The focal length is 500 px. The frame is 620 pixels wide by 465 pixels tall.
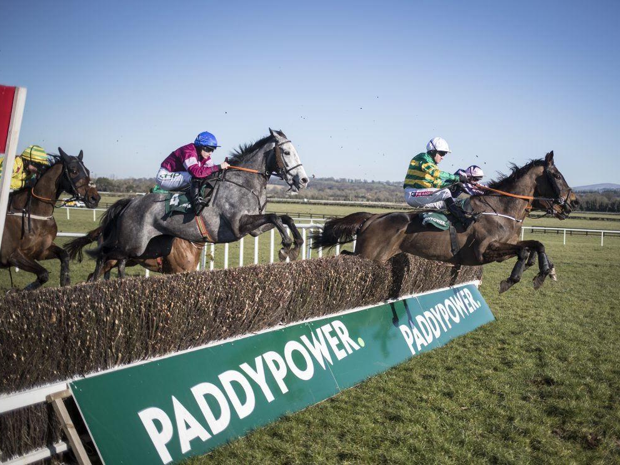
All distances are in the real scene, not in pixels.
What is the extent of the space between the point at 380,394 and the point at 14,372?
2.63 metres

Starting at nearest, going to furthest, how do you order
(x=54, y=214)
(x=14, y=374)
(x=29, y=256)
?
1. (x=14, y=374)
2. (x=29, y=256)
3. (x=54, y=214)

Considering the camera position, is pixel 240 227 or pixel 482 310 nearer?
pixel 240 227

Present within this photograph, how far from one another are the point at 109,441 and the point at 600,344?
17.9 ft

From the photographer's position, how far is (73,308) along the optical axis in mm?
2821

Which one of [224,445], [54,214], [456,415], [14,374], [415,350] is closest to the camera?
[14,374]

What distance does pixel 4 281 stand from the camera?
840cm

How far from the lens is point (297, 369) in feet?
12.8

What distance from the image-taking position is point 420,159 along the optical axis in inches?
241

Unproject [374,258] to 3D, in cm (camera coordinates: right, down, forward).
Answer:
(78, 31, 603)

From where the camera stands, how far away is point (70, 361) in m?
2.81

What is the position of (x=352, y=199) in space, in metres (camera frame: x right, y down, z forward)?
(5.57, -4.33, 65.90)

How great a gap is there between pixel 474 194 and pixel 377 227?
1315 mm

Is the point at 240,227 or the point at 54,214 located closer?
the point at 240,227

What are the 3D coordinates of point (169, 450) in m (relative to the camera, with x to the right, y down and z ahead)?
(-0.80, 1.24, 2.84)

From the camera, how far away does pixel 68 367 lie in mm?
2813

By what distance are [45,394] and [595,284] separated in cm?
1071

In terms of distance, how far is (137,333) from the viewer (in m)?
3.16

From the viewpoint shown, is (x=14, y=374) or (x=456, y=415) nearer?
(x=14, y=374)

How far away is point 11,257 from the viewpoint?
5823mm

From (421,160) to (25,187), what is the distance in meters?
4.88

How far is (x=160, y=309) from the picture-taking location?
10.9 feet

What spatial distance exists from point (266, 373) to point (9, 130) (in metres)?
2.26
